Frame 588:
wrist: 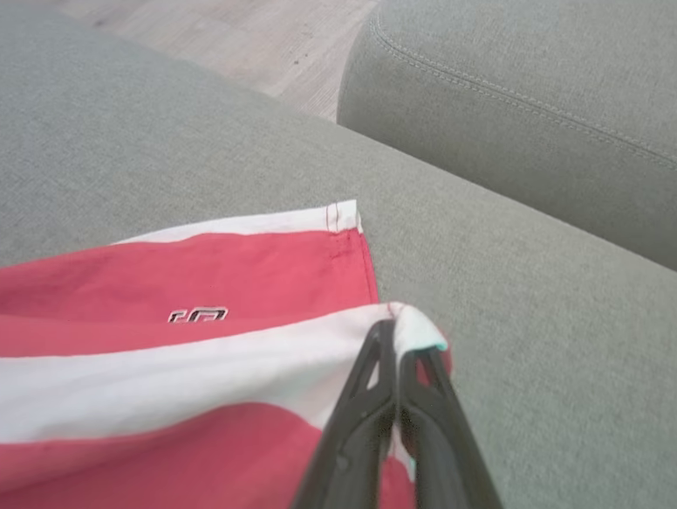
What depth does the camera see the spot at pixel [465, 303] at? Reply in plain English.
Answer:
About 0.222 metres.
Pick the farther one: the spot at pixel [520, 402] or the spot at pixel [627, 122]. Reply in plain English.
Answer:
That would be the spot at pixel [627, 122].
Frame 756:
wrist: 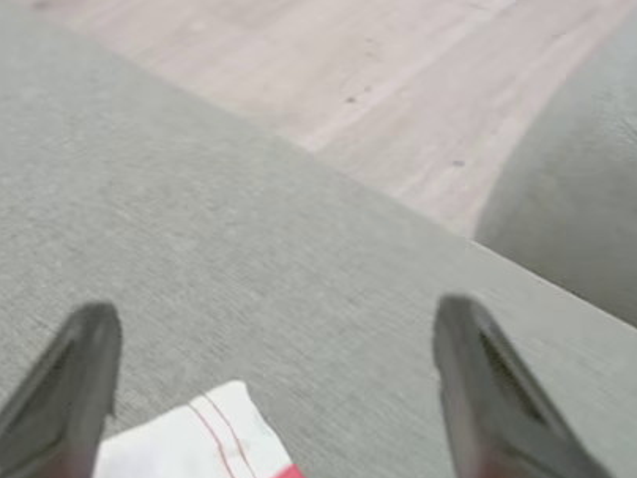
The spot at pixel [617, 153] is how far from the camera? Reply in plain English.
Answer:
0.414 metres, roughly.
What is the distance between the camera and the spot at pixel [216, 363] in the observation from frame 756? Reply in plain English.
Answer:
0.247 metres.
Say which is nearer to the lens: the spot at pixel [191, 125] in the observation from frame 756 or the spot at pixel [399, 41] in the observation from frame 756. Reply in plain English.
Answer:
Going with the spot at pixel [191, 125] in the observation from frame 756.
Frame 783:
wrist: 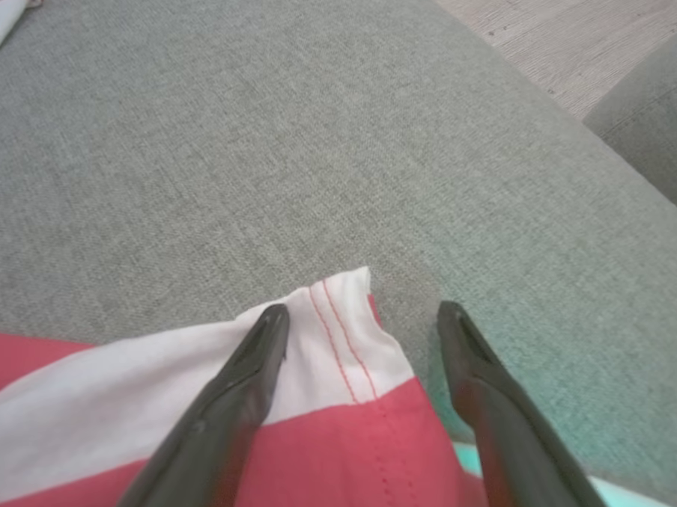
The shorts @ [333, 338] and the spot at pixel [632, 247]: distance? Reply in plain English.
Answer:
Roughly 0.108 metres in a straight line.
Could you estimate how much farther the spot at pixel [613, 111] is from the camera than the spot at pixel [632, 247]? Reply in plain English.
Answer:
Just about 0.167 metres.
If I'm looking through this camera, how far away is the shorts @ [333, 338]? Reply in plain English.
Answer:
I'd estimate 0.097 metres.
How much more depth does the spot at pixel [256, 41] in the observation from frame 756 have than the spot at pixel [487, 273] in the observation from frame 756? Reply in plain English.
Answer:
by 0.721 metres
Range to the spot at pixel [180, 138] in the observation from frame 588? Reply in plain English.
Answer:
I'd estimate 0.309 metres.
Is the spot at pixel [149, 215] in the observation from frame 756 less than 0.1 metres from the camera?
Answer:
No
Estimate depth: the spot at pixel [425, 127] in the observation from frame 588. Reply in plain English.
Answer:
It's roughly 0.425 metres from the lens.
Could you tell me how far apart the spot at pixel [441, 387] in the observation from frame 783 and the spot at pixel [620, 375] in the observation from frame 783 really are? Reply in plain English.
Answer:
Estimated: 0.053 metres.
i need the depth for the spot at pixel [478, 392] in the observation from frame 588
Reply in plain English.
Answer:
Around 0.193 metres.
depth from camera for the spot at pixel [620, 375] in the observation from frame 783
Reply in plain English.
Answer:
That's 0.097 metres.
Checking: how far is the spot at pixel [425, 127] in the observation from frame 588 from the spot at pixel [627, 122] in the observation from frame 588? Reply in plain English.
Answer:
Straight line: 0.177 metres.
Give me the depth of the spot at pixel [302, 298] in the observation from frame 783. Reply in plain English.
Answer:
0.104 metres or so.
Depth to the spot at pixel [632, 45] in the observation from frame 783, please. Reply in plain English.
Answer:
Roughly 0.665 metres from the viewpoint.
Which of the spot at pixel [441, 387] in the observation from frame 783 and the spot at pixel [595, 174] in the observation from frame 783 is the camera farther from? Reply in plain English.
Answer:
The spot at pixel [595, 174] in the observation from frame 783, by depth.
